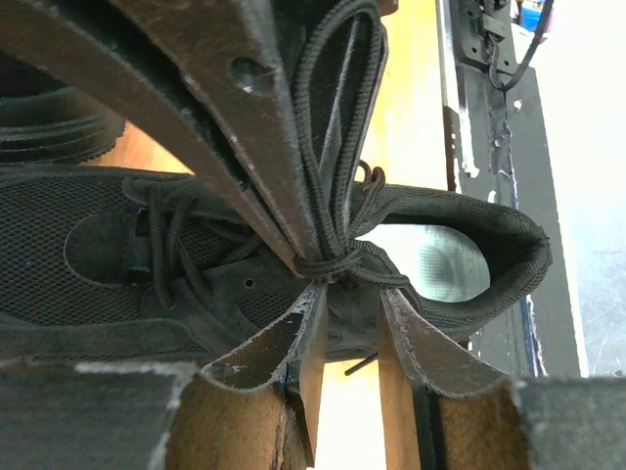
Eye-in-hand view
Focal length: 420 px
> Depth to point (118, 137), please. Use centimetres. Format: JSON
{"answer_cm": 23.2}
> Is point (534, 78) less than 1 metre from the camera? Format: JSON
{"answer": true}
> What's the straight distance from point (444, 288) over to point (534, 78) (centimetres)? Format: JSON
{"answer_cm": 29.4}
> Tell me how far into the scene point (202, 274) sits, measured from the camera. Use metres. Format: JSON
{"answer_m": 0.166}
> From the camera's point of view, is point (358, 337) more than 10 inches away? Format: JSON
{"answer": false}
